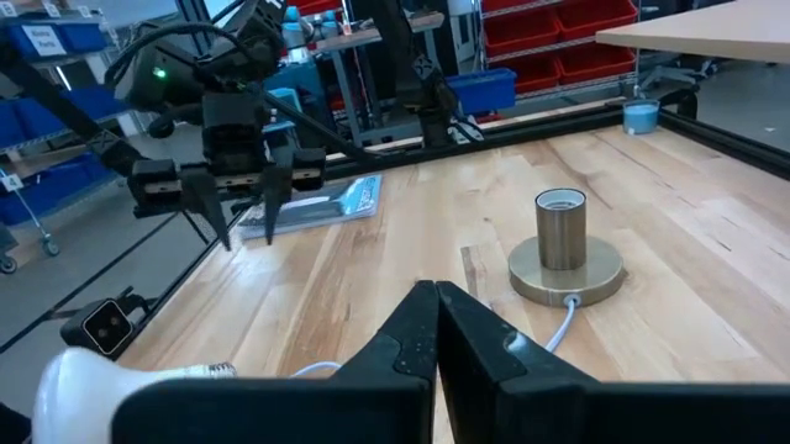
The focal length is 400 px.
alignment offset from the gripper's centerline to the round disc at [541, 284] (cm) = 11 right; 10 down
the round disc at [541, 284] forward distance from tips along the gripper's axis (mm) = 193
